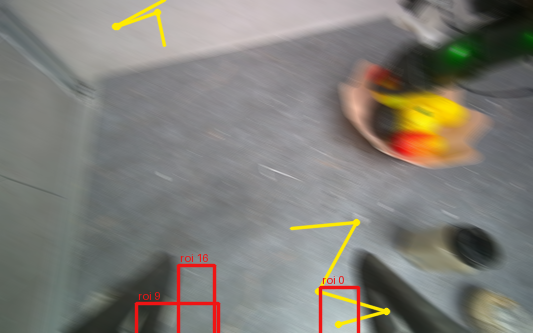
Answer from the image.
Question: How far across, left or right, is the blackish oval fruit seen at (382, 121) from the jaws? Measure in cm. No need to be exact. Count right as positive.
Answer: 23

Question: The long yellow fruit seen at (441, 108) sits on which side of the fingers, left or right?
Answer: right

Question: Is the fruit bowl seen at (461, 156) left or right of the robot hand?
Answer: right

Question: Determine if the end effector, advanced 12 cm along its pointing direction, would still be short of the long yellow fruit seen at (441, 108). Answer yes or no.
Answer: yes

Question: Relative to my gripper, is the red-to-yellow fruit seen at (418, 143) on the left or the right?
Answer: right

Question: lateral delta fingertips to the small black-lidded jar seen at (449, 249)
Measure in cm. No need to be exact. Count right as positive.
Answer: 22

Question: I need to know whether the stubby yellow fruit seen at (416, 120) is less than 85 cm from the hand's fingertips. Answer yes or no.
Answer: yes

